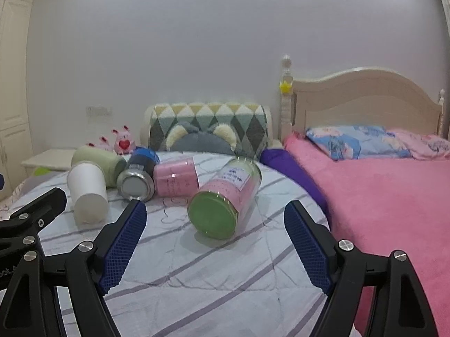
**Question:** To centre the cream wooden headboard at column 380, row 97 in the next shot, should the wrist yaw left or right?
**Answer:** right

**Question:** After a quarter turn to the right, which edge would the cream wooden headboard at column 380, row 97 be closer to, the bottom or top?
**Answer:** bottom

